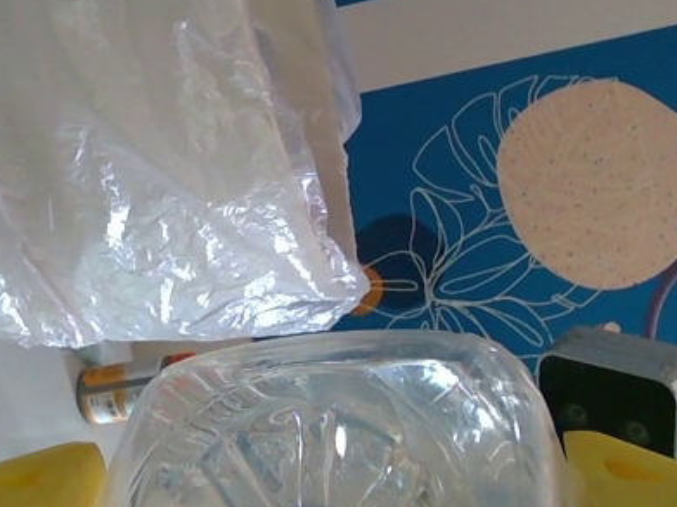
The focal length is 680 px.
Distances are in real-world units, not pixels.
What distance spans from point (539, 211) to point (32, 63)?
0.725 m

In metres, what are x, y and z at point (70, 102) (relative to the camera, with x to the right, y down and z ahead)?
(-0.054, -0.030, 0.133)

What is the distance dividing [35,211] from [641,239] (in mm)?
755

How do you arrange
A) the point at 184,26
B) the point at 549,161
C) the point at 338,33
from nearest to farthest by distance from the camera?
the point at 184,26 < the point at 338,33 < the point at 549,161

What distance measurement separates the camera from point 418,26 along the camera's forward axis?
808 mm

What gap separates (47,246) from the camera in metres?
0.156

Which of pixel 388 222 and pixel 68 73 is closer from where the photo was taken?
pixel 68 73

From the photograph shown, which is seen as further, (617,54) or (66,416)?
(617,54)

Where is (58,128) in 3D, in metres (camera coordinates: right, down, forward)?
(-0.058, -0.026, 0.136)

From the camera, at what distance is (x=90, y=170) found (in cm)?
14.4

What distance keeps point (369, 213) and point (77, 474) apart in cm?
73.2

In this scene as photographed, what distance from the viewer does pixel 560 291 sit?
2.587ft

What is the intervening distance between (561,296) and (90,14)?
73.5cm

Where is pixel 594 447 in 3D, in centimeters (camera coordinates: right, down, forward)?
(3.3, 2.5, 8.9)

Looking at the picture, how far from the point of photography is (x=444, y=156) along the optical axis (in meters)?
0.803

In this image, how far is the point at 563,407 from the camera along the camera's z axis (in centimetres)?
21.8

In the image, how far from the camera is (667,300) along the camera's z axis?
0.779 metres

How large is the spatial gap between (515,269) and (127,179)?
0.693m

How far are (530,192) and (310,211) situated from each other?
66.9cm

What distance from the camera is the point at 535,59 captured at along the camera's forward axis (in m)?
0.794

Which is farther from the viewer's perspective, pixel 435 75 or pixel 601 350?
pixel 435 75

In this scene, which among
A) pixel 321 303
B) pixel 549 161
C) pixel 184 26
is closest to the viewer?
pixel 184 26

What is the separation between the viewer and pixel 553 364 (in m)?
0.215
